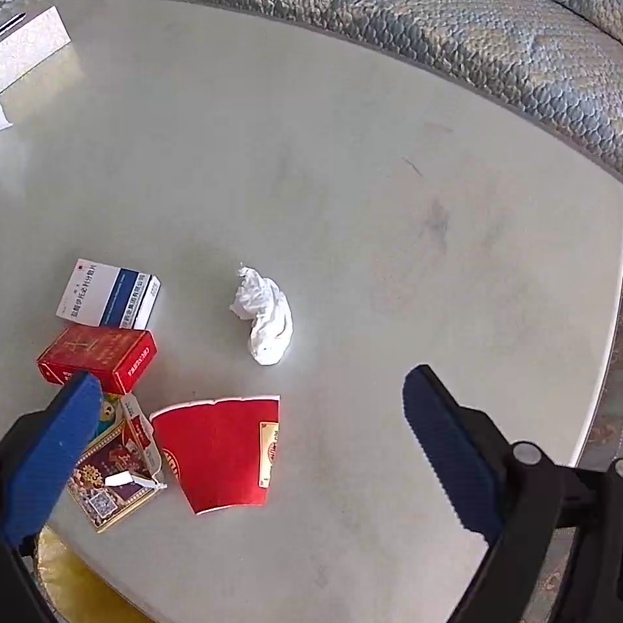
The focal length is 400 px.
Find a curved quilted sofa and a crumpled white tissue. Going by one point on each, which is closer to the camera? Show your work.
Curved quilted sofa: pixel (452, 7), depth ≈ 65.1 cm
Crumpled white tissue: pixel (266, 317), depth ≈ 29.7 cm
Comparison: 29.7 < 65.1
Closer to the camera: crumpled white tissue
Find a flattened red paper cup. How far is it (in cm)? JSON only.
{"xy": [227, 462], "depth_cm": 25.0}
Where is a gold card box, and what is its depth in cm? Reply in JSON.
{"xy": [100, 474], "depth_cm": 25.4}
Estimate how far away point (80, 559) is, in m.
0.255
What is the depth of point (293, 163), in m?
0.411
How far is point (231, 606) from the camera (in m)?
0.232
